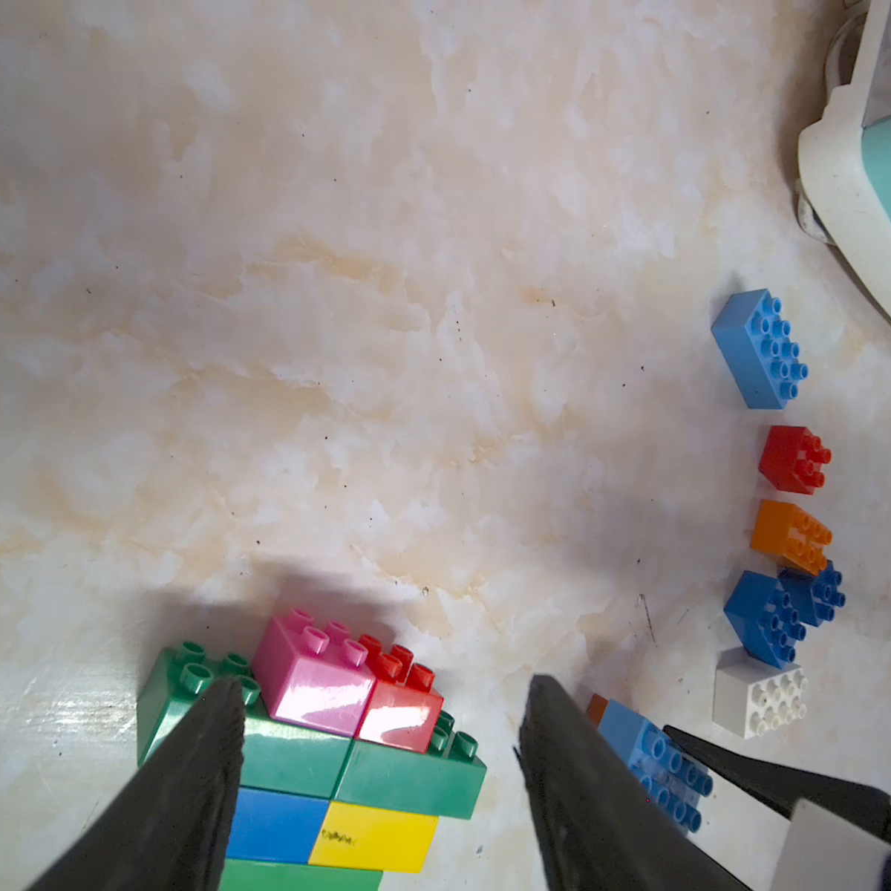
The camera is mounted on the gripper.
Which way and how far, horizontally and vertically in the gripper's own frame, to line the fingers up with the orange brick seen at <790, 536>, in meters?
right by 0.260; down by 0.110

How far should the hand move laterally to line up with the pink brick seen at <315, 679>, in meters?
left by 0.019

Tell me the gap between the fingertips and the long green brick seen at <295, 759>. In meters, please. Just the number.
0.080

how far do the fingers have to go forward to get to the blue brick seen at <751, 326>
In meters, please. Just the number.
0.216

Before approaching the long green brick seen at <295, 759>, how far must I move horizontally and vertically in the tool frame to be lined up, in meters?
left by 0.025; down by 0.068

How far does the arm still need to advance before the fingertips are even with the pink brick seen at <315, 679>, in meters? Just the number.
0.045

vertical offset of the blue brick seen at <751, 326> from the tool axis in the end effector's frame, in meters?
up by 0.008

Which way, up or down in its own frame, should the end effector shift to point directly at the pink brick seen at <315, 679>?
down

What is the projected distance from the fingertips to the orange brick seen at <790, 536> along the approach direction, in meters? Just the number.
0.188

